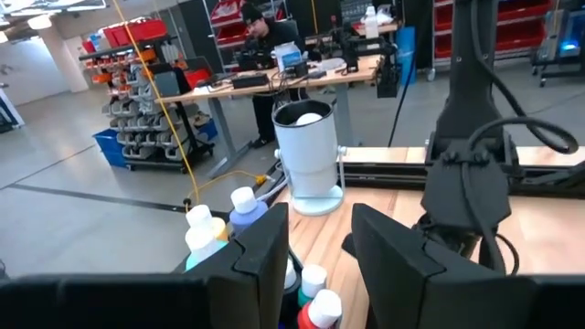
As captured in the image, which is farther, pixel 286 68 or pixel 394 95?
pixel 286 68

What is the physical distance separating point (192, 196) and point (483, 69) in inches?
98.00

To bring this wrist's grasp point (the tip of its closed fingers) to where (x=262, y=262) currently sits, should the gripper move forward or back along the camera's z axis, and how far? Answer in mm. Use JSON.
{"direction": "back", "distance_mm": 45}

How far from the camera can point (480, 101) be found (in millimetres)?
312

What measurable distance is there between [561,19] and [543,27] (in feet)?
0.970

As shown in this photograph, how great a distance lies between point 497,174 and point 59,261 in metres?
2.671

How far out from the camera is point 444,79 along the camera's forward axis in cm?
391.7

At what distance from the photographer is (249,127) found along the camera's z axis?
372.2 centimetres

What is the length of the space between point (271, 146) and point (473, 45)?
2.862m

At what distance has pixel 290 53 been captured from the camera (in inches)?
88.16

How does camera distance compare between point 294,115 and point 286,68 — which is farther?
point 286,68

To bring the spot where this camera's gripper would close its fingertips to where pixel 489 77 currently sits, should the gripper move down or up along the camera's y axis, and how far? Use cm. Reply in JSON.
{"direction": "up", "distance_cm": 11.3}

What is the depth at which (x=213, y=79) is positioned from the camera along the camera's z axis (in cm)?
252.3

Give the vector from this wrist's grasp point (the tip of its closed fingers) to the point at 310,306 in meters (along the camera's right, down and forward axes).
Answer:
(0.004, 0.112, 0.168)

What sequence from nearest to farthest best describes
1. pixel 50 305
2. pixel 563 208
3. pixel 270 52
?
pixel 50 305 → pixel 563 208 → pixel 270 52

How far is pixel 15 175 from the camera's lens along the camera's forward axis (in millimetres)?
3730

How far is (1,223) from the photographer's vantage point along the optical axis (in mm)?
2766

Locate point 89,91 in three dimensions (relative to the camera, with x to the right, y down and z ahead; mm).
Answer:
(-4057, -1484, 5772)

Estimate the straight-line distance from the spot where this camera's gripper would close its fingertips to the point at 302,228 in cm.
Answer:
44.3

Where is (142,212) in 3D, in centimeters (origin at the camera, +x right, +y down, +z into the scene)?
(-127.8, 38.0, 246.1)

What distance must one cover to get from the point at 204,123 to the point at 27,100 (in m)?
4.310

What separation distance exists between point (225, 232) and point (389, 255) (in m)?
0.308

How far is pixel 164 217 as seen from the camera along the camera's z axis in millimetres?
2332

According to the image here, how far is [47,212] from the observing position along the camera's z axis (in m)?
2.793

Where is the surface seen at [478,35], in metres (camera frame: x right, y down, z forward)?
(0.190, -0.137, 0.303)

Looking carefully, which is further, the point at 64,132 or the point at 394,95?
the point at 64,132

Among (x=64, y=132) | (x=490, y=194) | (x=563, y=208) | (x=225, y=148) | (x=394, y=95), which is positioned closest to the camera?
(x=490, y=194)
